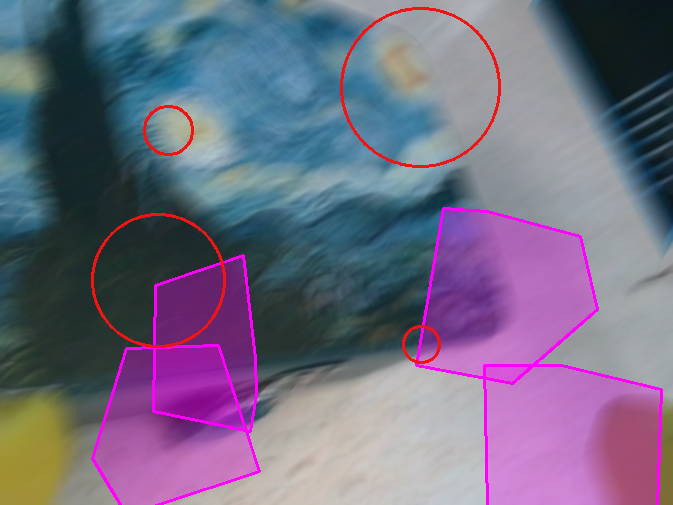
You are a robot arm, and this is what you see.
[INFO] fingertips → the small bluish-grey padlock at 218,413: 2.6 in
